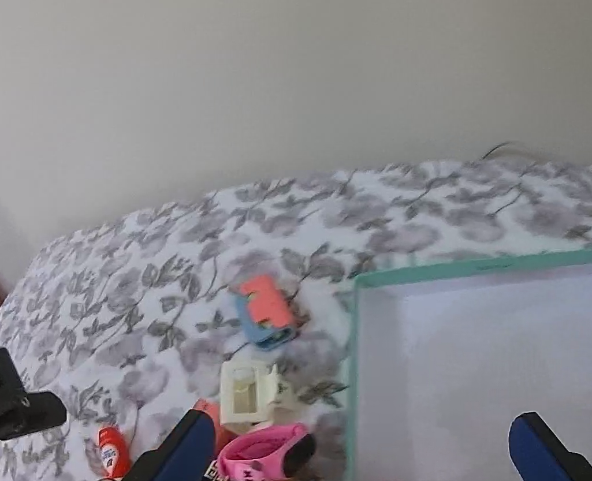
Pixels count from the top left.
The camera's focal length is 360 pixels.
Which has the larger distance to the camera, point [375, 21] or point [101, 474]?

point [375, 21]

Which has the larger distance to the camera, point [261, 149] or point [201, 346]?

point [261, 149]

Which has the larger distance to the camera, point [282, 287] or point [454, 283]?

point [282, 287]

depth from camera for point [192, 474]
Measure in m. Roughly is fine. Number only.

0.08

